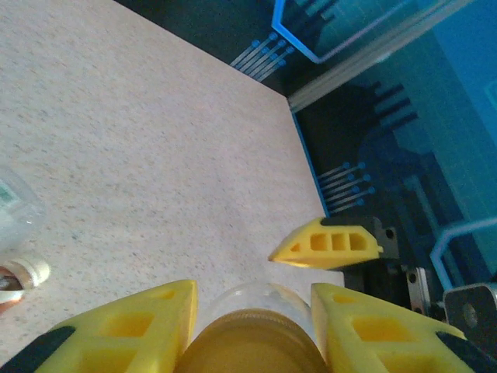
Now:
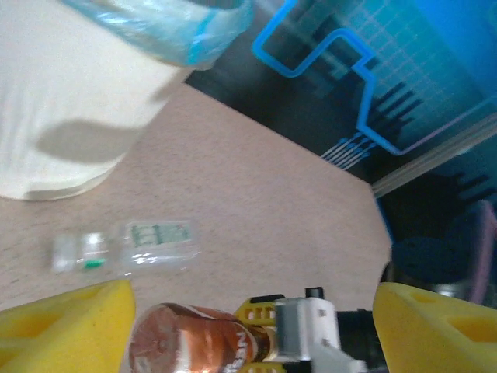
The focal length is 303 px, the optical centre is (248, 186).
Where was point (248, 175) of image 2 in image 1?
[129, 91]
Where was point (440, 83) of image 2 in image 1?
out of view
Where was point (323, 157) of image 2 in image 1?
[233, 65]
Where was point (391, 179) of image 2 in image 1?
[309, 91]
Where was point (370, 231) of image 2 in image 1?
[286, 150]
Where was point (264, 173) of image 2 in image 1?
[153, 88]
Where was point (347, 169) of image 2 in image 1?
[261, 81]
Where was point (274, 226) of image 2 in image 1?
[169, 158]
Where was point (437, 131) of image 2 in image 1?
[358, 34]
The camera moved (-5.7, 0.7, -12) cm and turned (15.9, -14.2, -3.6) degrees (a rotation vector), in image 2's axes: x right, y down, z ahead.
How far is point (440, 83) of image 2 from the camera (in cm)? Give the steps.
Match in image 1: out of view, so can't triangulate
Depth by eye ≈ 72.8 cm
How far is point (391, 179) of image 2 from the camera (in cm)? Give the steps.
Match in image 1: (309, 91)
Lens distortion: small
With the camera's turn undone = (309, 91) rotated by (-15.9, 14.2, 3.6) degrees = (392, 181)
Disparity in y = 181 - 179 = 2 px, too small to triangulate
Depth by eye ≈ 100.5 cm
